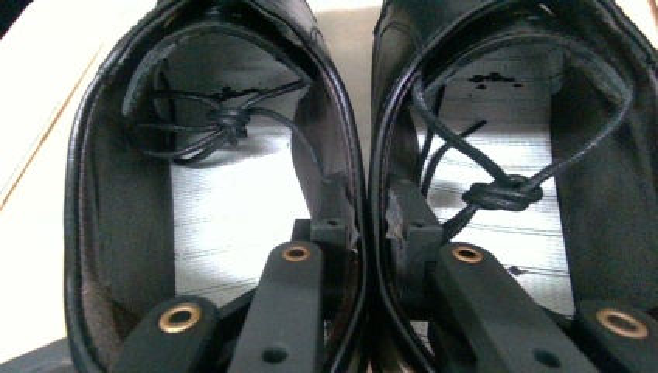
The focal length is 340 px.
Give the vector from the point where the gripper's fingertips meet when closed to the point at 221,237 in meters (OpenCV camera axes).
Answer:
(-0.073, 0.024, 0.090)

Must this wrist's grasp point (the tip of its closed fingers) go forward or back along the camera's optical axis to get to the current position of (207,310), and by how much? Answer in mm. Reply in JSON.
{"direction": "back", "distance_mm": 53}

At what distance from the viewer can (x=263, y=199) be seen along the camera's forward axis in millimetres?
208

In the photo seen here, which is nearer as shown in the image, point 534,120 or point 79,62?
point 534,120

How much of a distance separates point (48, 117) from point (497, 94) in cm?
37.2

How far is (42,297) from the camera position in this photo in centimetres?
22.3

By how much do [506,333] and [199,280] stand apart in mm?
177

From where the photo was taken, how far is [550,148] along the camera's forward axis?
18.6 centimetres

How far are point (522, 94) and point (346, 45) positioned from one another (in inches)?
5.07

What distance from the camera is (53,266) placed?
0.765 ft

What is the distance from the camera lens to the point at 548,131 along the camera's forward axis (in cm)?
19.0

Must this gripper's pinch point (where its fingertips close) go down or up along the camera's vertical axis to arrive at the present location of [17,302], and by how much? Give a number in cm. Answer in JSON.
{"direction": "down", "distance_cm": 7.2}

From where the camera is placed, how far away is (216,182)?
0.21 m

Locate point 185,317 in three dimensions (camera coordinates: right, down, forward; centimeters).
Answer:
(-2.6, 2.4, 6.0)

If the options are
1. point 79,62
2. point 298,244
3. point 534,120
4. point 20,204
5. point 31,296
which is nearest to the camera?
point 298,244

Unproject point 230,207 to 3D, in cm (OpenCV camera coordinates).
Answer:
(-6.0, 1.3, 20.8)

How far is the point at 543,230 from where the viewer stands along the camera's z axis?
0.17m

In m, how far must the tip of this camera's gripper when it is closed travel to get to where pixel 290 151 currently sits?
0.11

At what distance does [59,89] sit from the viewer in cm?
32.2

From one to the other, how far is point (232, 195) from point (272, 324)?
16.6 centimetres

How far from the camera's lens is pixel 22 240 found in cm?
25.0

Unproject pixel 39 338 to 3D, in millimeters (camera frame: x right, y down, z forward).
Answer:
(-181, 95, 211)

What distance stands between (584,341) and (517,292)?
1.2 centimetres

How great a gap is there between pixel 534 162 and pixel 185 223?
0.21 meters

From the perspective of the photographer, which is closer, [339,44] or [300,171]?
[300,171]

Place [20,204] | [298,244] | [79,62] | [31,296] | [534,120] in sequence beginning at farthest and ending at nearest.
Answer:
[79,62], [20,204], [31,296], [534,120], [298,244]

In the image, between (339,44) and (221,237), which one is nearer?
(221,237)
